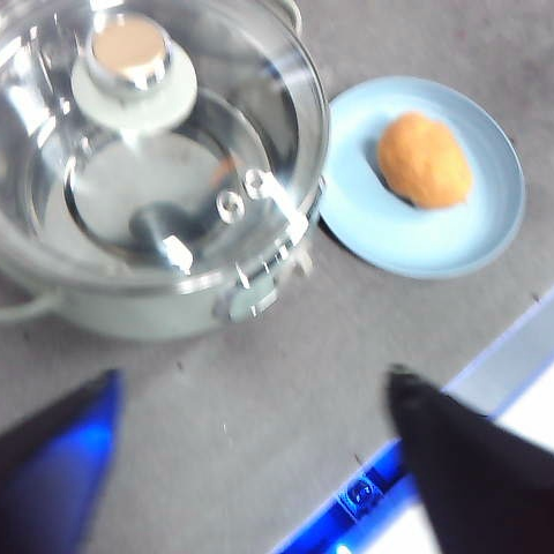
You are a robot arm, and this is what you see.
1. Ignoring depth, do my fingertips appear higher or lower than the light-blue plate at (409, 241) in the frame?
lower
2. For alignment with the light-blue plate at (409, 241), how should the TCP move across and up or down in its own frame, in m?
0.138 meters to the right and 0.062 meters down
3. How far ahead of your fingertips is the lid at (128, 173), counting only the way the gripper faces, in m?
0.331 meters
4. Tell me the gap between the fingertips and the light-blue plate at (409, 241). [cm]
36.6 centimeters
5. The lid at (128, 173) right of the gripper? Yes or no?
no
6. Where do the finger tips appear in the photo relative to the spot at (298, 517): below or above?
above
